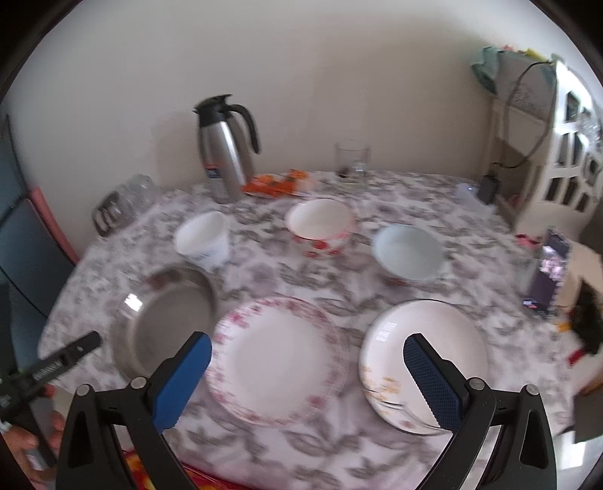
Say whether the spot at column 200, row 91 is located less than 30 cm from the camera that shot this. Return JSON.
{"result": false}

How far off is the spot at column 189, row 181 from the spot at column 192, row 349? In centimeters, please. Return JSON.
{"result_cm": 77.4}

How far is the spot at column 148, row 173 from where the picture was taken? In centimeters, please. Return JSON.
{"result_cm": 66.2}

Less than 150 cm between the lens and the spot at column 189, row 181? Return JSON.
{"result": true}

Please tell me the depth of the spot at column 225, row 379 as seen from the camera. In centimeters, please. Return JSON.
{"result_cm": 27.0}

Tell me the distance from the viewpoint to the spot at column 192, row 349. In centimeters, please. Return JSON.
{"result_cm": 8.5}

